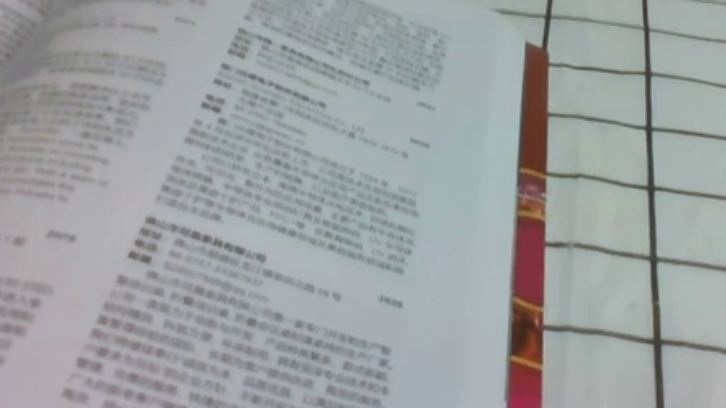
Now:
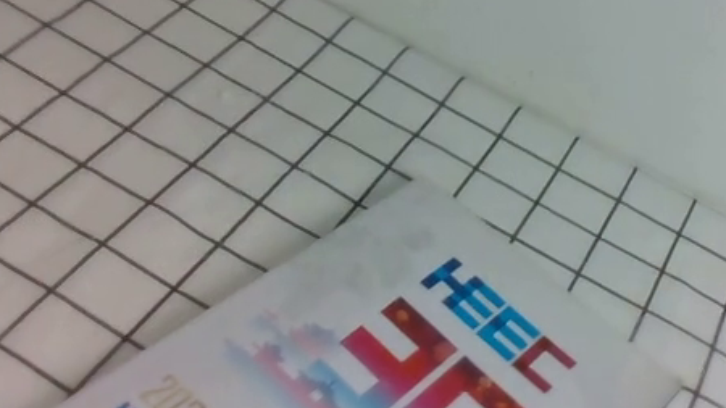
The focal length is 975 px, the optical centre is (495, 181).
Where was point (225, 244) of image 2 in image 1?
out of view
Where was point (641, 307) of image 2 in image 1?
[544, 17]
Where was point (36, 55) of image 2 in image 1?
out of view
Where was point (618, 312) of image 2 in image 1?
[518, 27]
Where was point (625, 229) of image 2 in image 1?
out of view
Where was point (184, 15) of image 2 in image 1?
out of view
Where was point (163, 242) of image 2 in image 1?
out of view
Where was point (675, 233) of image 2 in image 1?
out of view
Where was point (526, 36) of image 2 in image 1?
out of view
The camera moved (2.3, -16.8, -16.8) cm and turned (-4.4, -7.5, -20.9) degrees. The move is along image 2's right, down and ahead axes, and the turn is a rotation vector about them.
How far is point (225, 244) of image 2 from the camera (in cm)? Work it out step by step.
In image 1: out of view, so can't triangulate
Depth by eye ≈ 57.1 cm
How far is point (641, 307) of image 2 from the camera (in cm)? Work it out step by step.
In image 1: (544, 17)
Lens distortion: small
With the camera's turn undone = (544, 17) rotated by (4.4, 7.5, 20.9) degrees = (744, -11)
Disparity in y = -11 - 307 = -318 px
Pixels from centre = -11 - 181 = -192 px
Depth = (focal length · move down - pixels from centre · move ahead) / disparity = (975 · (-16.8) - (-192) · (-16.8)) / (-318) = (-16380 - 3225.6) / (-318) = -19605.6 / (-318) = 61.7 cm
